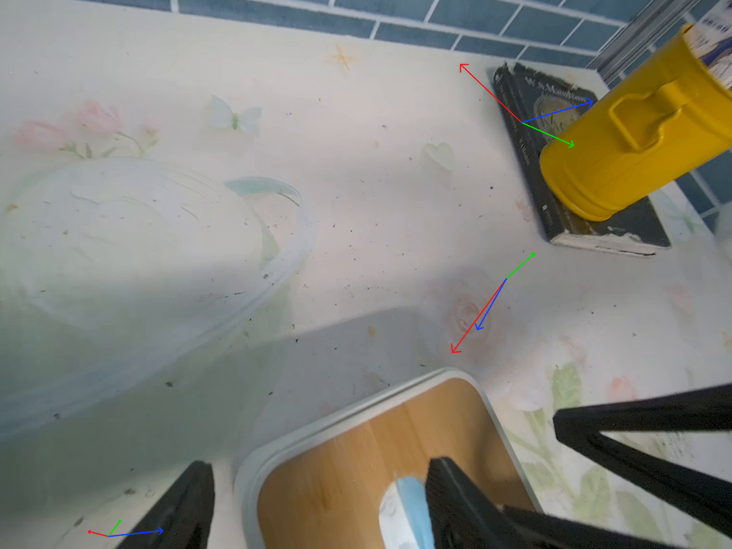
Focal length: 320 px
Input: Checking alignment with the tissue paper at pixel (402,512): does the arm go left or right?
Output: Right
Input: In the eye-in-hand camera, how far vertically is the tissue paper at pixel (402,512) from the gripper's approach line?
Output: 1.8 in down
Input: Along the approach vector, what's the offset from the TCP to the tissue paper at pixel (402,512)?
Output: 0.5 in
